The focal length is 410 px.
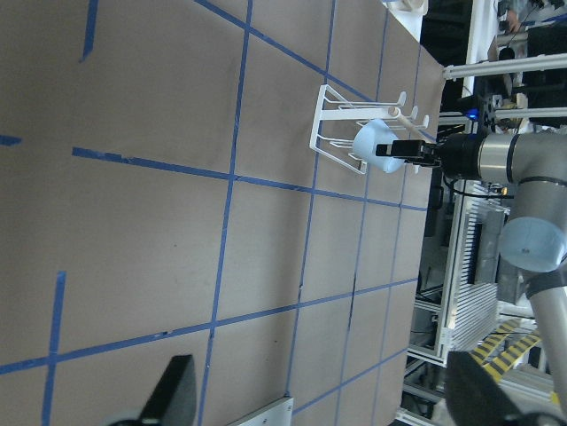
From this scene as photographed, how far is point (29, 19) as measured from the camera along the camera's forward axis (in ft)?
1.36

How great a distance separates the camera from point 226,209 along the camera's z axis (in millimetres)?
662

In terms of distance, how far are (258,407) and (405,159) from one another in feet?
1.75

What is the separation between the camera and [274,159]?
74.3cm

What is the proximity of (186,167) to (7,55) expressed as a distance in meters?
0.25

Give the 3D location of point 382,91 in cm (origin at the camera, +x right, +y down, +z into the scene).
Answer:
(24.6, -31.4, 105.1)

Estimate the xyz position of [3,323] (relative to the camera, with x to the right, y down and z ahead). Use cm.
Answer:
(-29.3, 11.3, 42.5)

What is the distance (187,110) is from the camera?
58.1cm

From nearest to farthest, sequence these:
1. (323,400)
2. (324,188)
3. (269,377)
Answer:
1. (269,377)
2. (324,188)
3. (323,400)

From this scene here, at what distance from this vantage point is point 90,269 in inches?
19.45

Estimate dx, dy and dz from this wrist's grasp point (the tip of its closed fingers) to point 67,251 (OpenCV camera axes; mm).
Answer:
(-262, -15, 310)

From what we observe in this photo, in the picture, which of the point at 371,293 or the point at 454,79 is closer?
the point at 371,293

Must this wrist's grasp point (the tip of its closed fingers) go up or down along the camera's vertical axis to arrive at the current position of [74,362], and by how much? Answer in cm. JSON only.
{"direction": "down", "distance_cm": 11.9}

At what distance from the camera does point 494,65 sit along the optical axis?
1295mm

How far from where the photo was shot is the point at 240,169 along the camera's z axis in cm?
67.7

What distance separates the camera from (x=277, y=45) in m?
0.72

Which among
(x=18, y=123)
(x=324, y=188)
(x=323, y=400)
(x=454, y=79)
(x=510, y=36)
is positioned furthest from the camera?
(x=510, y=36)

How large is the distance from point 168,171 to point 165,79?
0.12 metres

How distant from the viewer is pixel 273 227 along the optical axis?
762 millimetres

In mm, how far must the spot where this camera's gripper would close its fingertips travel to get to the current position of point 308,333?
767

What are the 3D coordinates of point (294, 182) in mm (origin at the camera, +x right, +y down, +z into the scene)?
(17, -63, 799)

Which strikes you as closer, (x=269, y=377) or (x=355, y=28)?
(x=269, y=377)

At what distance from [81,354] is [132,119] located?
0.29m

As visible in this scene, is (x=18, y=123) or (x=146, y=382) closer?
(x=18, y=123)

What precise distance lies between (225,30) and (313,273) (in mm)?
508

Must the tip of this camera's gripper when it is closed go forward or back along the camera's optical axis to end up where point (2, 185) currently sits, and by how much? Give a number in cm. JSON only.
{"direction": "forward", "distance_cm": 25.1}

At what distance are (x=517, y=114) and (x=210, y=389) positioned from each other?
177.4 cm
